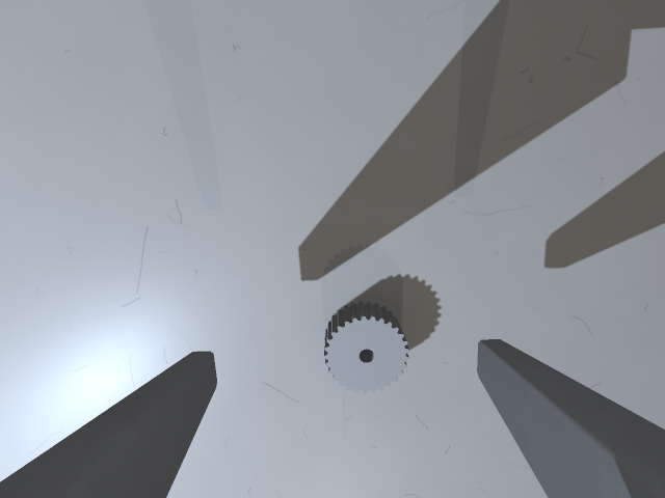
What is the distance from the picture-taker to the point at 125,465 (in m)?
0.071

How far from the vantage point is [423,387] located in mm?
164

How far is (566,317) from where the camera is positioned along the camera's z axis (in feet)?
0.510

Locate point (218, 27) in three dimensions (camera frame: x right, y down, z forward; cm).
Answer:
(-4.2, -8.2, 13.0)

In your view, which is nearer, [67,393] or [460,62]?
[460,62]

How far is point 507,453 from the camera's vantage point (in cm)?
17.2

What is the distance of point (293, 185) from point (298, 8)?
6.4cm

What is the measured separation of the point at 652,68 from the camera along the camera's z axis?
0.434ft

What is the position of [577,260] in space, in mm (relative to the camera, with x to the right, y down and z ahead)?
(104, 5, 149)

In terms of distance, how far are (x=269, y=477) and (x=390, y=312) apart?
0.106 meters

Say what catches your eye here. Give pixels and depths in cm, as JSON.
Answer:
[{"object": "gear", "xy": [365, 335], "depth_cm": 14.0}]

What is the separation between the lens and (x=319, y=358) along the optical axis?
0.161 meters

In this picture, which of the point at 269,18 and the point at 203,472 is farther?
the point at 203,472

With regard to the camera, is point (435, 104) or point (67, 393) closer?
point (435, 104)

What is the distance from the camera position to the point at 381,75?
0.437ft

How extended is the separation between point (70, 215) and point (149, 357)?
0.070m

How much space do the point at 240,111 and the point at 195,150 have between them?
0.024m

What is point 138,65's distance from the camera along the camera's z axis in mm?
133
